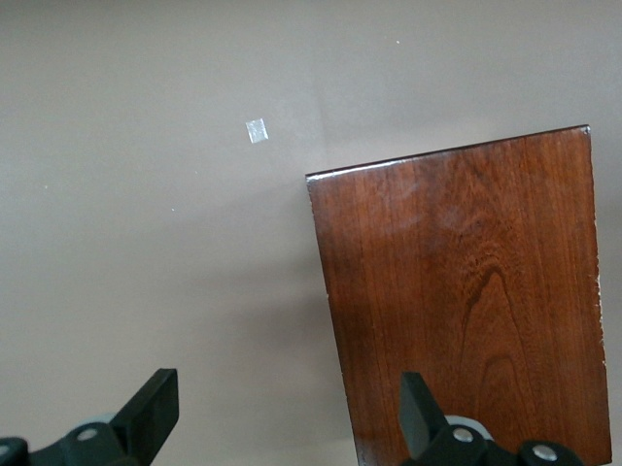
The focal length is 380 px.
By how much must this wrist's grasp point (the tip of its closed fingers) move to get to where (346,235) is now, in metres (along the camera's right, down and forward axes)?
(0.039, -0.064, 0.173)

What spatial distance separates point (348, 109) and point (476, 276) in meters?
0.29

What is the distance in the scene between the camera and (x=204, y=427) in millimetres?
588

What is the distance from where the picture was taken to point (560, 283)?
0.35 meters

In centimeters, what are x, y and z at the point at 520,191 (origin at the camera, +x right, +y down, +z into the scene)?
(18.4, -4.1, 33.4)

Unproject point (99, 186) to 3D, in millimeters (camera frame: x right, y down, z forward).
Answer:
(-304, -71, 530)

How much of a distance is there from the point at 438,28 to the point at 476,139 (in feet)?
0.52

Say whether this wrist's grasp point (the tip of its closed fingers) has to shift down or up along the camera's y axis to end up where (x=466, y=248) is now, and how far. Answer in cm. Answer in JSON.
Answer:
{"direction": "up", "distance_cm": 5.2}

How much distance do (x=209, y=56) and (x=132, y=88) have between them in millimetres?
114

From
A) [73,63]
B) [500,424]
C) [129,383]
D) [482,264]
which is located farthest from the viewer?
[129,383]

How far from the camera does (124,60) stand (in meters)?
0.51

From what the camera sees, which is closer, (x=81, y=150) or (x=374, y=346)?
(x=374, y=346)

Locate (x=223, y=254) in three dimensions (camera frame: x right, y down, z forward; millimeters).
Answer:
(-132, 26, 548)

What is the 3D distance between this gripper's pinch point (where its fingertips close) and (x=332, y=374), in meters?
0.44

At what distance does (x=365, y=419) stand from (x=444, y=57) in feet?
1.53

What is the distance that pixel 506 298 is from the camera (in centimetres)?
34.9

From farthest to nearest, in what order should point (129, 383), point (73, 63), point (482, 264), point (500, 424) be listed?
point (129, 383) → point (73, 63) → point (500, 424) → point (482, 264)

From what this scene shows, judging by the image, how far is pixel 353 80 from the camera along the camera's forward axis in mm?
515

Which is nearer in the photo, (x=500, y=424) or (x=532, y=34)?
(x=500, y=424)

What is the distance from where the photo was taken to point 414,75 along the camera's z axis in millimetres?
516

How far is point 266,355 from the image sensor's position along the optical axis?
22.51 inches

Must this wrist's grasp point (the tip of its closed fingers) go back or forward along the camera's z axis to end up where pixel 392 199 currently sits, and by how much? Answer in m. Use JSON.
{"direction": "forward", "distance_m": 0.169}

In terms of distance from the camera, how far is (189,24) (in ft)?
1.64

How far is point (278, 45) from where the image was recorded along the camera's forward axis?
1.660 ft

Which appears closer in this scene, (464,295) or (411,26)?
(464,295)

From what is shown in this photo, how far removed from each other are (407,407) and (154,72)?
0.53 meters

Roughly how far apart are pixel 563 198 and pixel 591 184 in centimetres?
2.7
